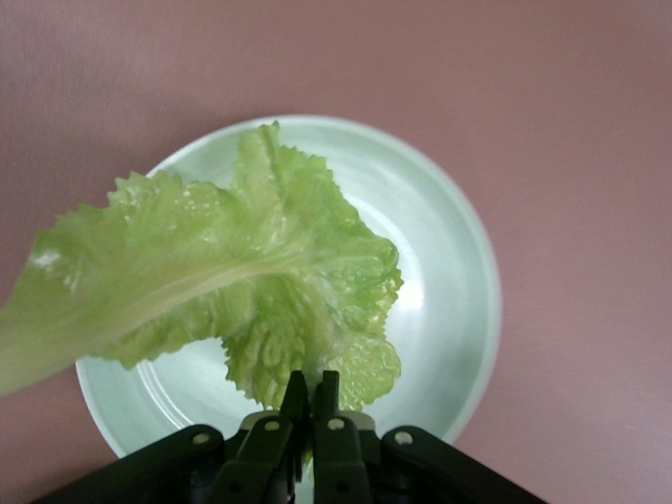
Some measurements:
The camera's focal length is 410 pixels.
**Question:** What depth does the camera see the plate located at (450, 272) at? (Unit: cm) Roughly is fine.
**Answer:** About 22 cm from the camera.

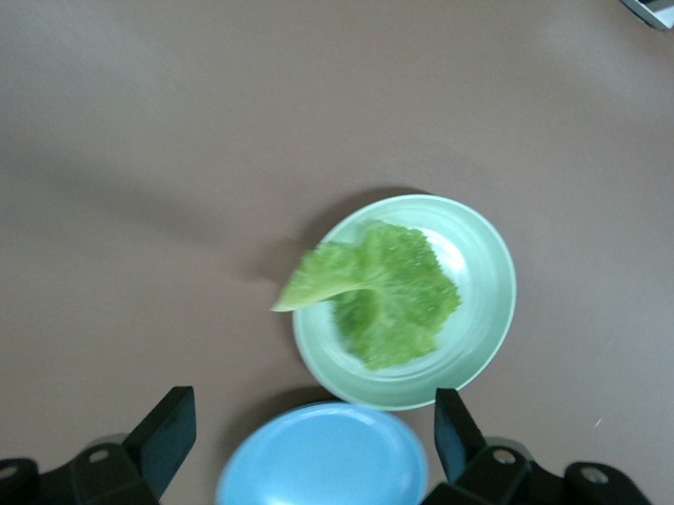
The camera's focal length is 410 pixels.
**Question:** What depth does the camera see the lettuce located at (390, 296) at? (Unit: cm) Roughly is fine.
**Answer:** About 35 cm from the camera.

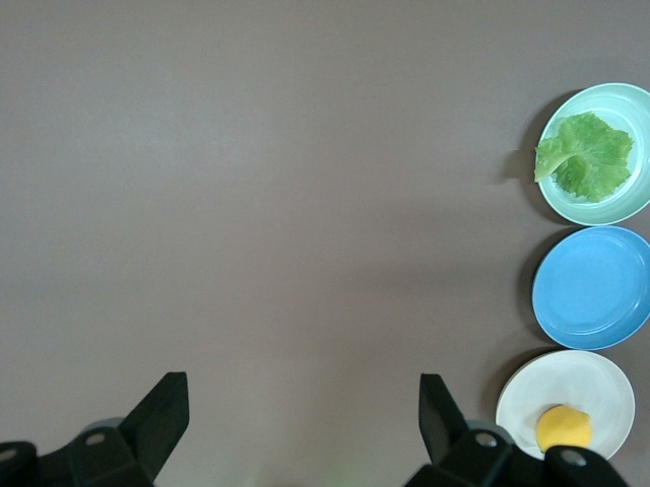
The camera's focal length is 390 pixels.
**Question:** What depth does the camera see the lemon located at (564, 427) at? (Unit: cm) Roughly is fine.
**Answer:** About 62 cm from the camera.

